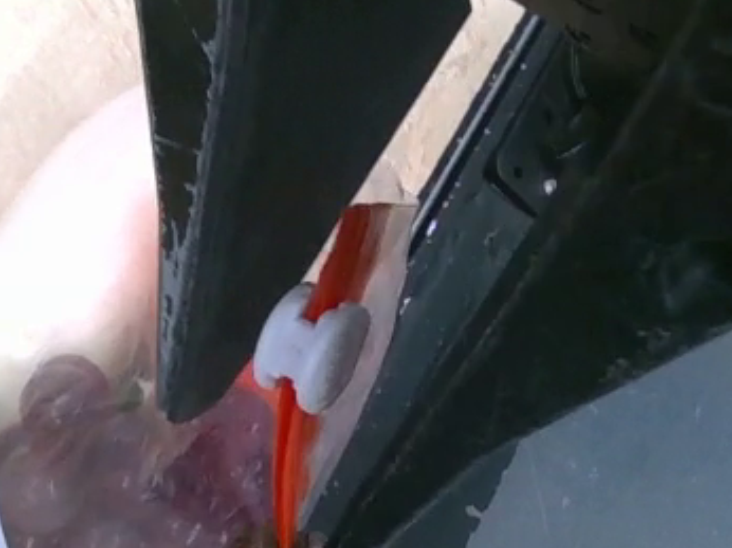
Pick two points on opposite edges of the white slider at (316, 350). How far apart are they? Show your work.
True span ≈ 1.4 cm
Opposite edges: (263, 329), (353, 366)
Span in pixels = √((353 − 263)² + (366 − 329)²) = 97 px
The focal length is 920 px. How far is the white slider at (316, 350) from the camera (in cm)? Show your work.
Distance = focal length × true span / span in pixels = 920 × 1.4 / 97 = 13.3 cm
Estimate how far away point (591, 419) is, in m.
0.535
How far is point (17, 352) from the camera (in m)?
0.238
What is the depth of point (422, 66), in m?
0.125
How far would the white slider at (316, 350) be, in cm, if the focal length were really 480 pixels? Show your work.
Distance = focal length × true span / span in pixels = 480 × 1.4 / 97 = 6.9 cm
